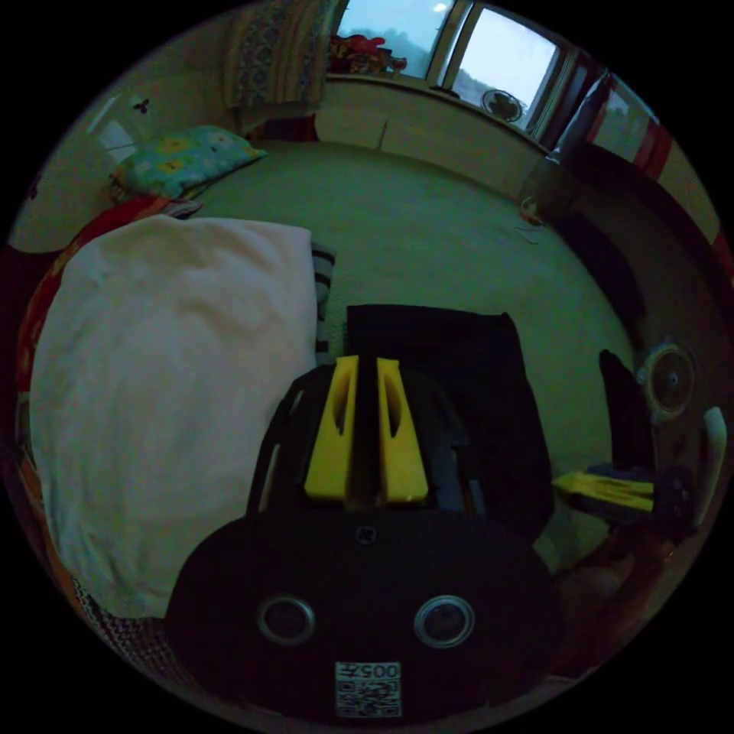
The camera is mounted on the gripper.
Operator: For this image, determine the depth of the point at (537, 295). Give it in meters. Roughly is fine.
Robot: 0.51
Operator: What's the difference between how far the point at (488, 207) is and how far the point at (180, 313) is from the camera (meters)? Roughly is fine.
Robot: 0.64
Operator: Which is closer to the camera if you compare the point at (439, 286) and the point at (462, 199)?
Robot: point at (439, 286)
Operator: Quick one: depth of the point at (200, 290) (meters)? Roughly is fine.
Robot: 0.17
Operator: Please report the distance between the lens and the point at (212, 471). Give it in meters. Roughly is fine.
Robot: 0.14
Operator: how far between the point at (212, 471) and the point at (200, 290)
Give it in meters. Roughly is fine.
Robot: 0.17
